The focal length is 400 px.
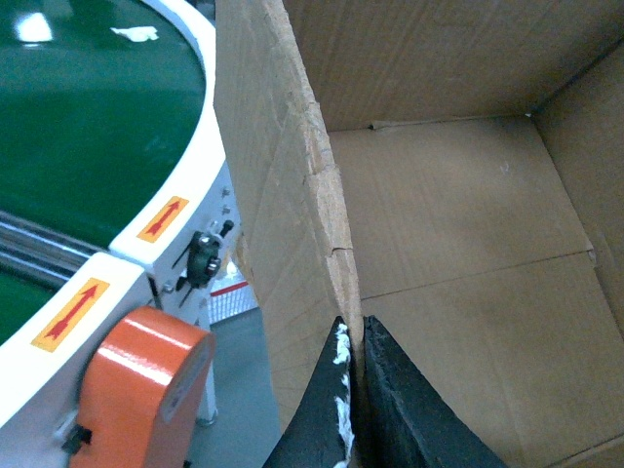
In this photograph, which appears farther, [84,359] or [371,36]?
[84,359]

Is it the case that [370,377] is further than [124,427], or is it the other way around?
[124,427]

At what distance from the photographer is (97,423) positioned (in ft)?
1.237

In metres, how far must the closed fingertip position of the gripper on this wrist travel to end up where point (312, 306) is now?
0.019

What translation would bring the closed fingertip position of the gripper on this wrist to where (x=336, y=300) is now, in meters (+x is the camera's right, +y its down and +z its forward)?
(-0.005, -0.009, -0.005)

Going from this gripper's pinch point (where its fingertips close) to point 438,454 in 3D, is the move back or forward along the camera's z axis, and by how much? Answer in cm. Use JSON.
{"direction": "back", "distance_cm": 4.0}

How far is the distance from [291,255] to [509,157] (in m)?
0.315

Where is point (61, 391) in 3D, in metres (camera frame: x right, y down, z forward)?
(-0.232, 0.133, 0.352)

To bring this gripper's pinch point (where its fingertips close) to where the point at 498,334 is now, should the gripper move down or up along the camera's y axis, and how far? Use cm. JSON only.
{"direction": "down", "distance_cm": 4.8}

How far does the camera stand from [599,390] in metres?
0.305

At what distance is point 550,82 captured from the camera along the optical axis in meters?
0.351

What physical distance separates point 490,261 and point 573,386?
0.112m

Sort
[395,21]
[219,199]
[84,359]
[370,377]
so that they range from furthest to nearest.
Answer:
[219,199] > [84,359] > [395,21] > [370,377]

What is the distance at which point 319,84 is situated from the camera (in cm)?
28.2

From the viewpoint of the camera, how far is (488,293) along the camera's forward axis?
0.316m

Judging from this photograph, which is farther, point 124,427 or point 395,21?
point 124,427

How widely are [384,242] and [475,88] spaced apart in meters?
0.155

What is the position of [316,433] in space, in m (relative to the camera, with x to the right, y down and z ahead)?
(-0.001, 0.031, 0.064)

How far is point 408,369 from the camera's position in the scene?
3.06 inches

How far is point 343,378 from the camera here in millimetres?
75

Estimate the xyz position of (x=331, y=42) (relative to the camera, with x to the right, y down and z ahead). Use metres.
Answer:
(0.007, -0.128, 0.251)

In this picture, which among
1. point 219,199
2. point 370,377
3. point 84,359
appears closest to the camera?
point 370,377

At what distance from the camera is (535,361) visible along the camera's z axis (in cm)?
30.3

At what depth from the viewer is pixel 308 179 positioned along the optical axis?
0.108m

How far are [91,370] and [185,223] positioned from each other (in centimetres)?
18.8

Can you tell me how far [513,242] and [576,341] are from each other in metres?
0.093

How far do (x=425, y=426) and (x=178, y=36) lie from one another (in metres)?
1.006
